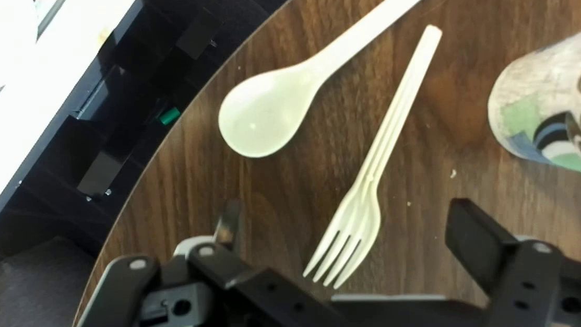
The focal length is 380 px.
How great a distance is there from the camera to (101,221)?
121.4cm

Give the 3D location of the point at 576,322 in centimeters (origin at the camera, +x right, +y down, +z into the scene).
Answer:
(8.5, 4.7, 11.8)

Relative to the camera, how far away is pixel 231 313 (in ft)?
0.313

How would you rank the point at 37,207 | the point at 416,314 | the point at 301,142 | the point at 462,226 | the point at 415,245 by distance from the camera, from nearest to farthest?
the point at 416,314 → the point at 462,226 → the point at 301,142 → the point at 415,245 → the point at 37,207

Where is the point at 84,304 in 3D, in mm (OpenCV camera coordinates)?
(-104, 71, 189)

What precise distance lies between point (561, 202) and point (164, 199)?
0.231 metres

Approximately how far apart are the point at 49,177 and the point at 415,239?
4.124 ft

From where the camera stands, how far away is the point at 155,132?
122.6cm

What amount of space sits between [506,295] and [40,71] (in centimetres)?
44.7

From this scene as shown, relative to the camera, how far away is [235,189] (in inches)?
7.85

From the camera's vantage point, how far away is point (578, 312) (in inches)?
4.59

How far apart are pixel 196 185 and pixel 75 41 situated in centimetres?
30.7

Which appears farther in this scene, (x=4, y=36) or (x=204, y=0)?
(x=204, y=0)

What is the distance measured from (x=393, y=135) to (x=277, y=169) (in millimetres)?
66

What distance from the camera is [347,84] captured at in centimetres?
20.5

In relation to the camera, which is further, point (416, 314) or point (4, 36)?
point (4, 36)

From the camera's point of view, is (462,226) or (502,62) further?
(502,62)

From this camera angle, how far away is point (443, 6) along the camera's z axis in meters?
0.211

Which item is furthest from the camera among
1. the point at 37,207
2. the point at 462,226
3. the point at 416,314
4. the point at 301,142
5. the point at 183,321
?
the point at 37,207

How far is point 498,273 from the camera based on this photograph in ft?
0.420

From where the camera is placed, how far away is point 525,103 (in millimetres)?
189

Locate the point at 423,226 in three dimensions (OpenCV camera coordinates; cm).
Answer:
(7.6, 3.6, 22.3)

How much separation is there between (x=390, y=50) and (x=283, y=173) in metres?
0.087
